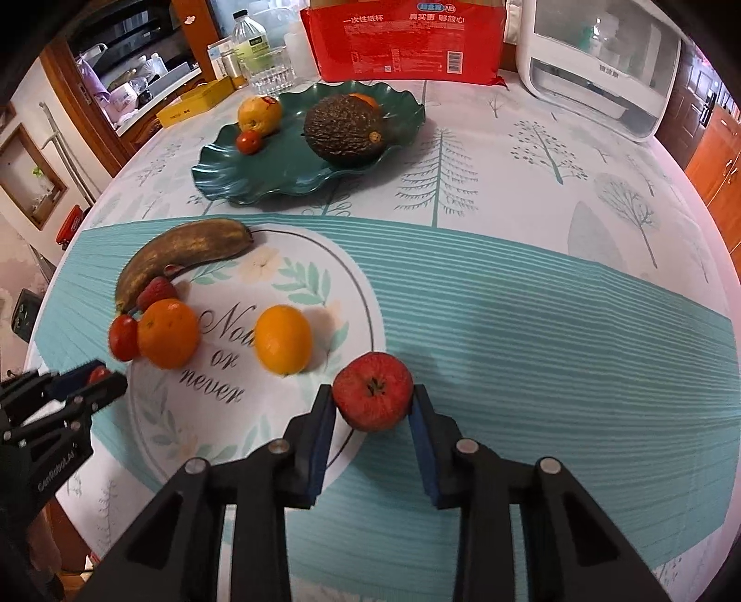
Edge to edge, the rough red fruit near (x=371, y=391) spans 3.2 centimetres.
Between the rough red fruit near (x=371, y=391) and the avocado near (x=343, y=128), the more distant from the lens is the avocado.
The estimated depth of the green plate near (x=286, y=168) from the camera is 22.2 centimetres.
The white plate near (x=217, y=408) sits 14.5 centimetres from the camera.
